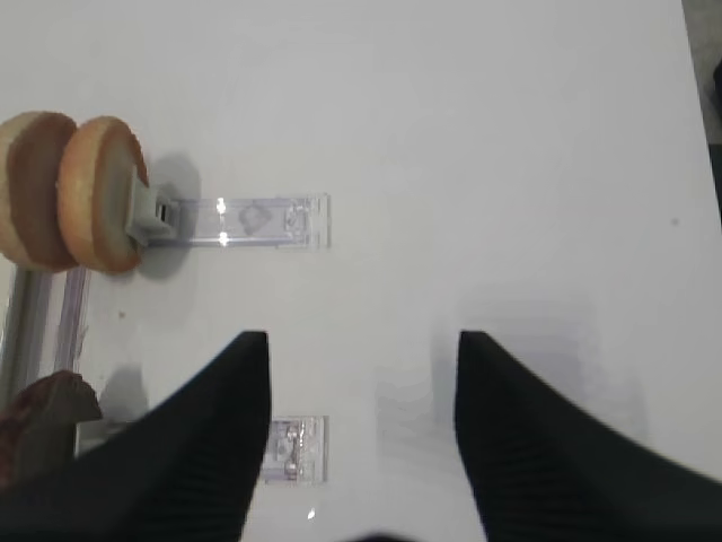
Give the depth of the spot at pixel (182, 436) relative to the camera.

76 mm.

What depth does the camera see the spot at pixel (390, 195) at?

387 mm.

Estimate the camera's range to the spot at pixel (2, 296).

375 mm.

